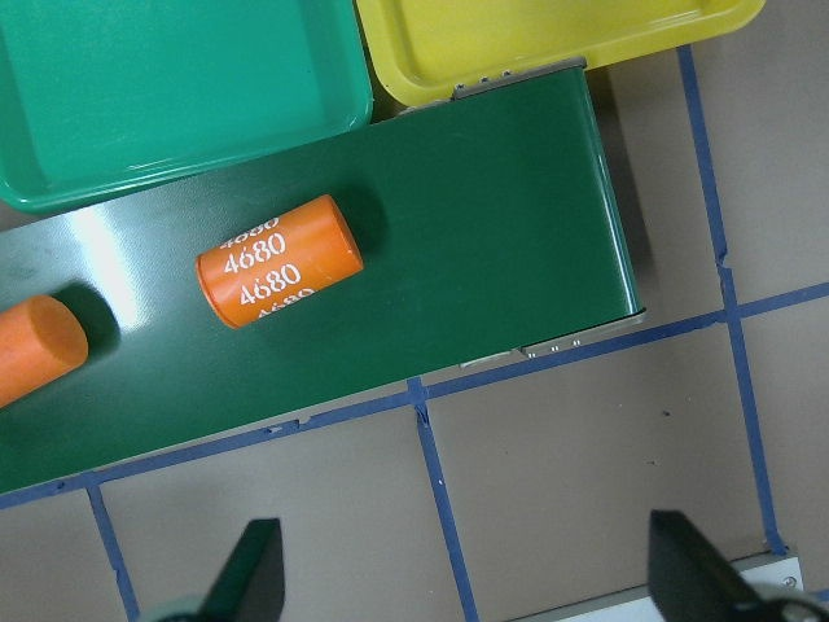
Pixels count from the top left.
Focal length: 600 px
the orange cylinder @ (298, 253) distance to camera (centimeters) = 32.2
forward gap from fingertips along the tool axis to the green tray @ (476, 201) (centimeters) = 20.4
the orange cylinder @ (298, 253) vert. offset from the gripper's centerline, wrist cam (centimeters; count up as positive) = 7.0
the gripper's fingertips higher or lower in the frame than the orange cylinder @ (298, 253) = lower
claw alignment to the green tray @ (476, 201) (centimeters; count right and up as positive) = (2.2, 10.0)
